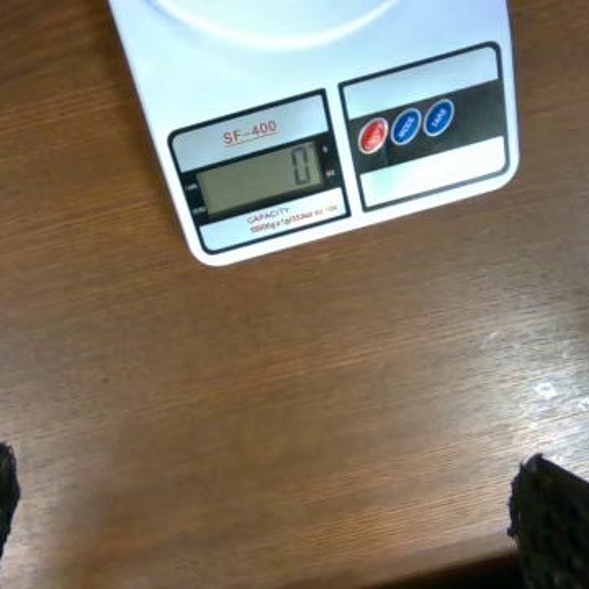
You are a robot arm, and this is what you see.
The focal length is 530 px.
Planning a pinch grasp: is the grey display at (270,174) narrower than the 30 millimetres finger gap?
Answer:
Yes.
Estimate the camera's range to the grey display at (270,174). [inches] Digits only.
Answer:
9.0
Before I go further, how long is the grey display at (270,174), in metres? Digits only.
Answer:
0.051
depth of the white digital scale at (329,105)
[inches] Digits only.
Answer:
8.7
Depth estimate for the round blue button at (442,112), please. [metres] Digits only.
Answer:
0.225
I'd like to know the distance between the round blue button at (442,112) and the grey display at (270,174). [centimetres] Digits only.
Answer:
7.8
